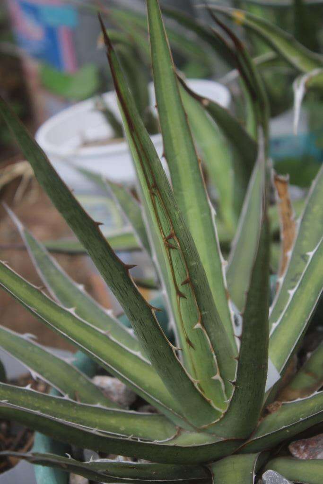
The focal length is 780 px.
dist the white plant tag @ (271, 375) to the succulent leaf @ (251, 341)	78 millimeters
